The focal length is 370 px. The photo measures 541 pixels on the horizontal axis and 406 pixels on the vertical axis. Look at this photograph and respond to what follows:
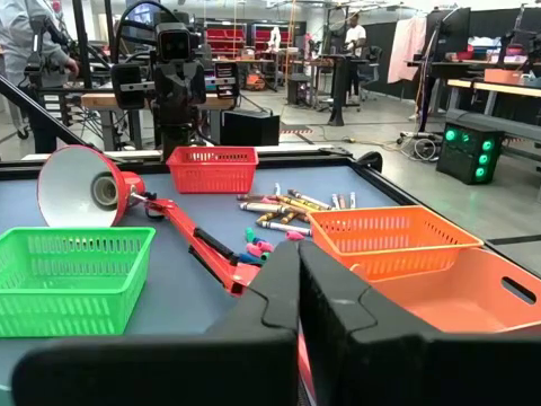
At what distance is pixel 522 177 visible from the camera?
312.0 centimetres

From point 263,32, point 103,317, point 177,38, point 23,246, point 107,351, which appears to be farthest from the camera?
point 263,32

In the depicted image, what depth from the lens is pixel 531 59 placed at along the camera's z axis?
2794mm

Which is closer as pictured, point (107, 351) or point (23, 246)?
point (107, 351)

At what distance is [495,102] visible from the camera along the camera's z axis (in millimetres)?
3075

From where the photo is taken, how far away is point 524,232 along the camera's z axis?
2189 mm

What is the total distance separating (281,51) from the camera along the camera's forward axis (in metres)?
4.130

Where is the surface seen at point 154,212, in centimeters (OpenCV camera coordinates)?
(-17.3, 1.4, 54.2)

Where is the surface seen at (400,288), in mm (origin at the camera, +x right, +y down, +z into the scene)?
(126, 82, 359)

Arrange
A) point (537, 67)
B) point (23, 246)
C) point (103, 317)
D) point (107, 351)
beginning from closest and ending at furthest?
point (107, 351)
point (103, 317)
point (23, 246)
point (537, 67)

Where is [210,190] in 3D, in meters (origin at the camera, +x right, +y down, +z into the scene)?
(-0.109, -0.023, 0.655)

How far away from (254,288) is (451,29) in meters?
3.963

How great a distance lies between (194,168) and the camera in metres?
0.635

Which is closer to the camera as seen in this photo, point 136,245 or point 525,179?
point 136,245

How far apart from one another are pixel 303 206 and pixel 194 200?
18.9 centimetres

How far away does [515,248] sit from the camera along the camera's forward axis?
203.0 centimetres

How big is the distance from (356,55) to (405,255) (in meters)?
4.288

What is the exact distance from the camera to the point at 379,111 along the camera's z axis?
14.894ft

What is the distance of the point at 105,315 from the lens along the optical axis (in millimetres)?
302

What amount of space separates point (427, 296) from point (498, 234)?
2.159 metres

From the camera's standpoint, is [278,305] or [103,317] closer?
[278,305]

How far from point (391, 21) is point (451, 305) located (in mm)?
4633

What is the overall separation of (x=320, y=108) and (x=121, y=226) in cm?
431.9
